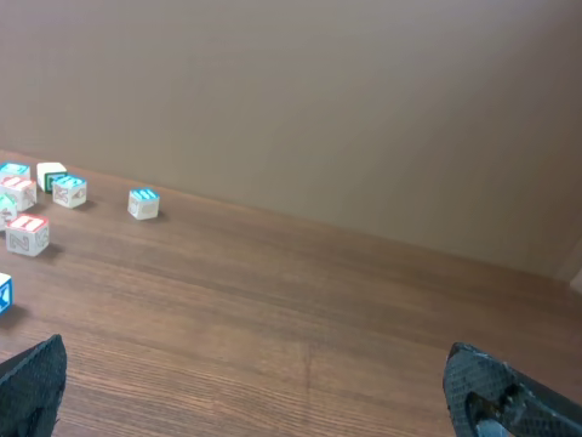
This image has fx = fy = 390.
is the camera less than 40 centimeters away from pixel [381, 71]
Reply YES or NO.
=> NO
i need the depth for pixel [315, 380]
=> ~34.2 centimeters
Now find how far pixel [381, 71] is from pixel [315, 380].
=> ~42.5 centimeters
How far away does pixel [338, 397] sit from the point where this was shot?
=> ~33.3 centimeters
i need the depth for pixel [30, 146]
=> ~59.0 centimeters
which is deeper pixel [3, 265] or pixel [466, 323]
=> pixel [466, 323]
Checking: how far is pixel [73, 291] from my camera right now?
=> ~35.0 centimeters
